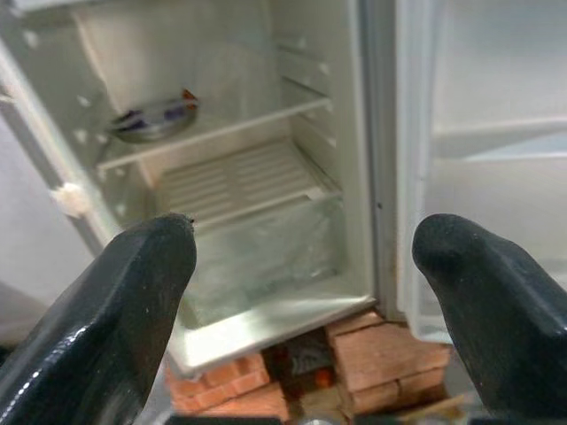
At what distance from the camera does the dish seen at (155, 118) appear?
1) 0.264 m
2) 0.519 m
2) 0.519 m
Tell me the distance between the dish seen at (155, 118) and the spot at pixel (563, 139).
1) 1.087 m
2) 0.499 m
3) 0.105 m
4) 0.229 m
2) 0.499 m
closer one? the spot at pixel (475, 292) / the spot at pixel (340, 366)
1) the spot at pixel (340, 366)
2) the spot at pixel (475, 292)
2) the spot at pixel (475, 292)
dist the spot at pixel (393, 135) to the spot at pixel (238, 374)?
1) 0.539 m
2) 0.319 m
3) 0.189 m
1) 0.539 m
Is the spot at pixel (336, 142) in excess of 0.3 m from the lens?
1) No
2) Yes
2) Yes
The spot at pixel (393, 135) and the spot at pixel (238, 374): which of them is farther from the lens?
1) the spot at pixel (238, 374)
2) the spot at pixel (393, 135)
1) the spot at pixel (238, 374)
